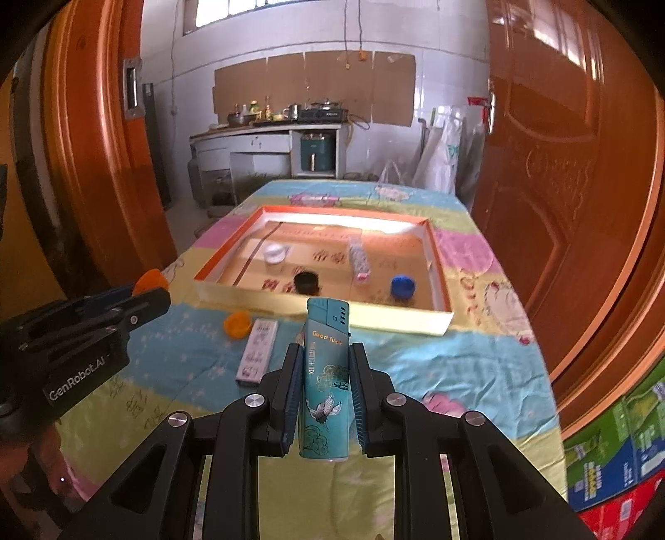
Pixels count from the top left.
### How far off is pixel (378, 352) from whoever took this picture, in centimeters? Digits only.
24.0

### How far off is pixel (460, 84) from whoever took this picture, in centimeters? Digits only.
139.4

### How far off is pixel (214, 359) from whoever took this picture, in centimeters? Digits only.
23.4

### How far off is pixel (437, 205) from whoever took this picture, in centimeters? Digits only.
55.6

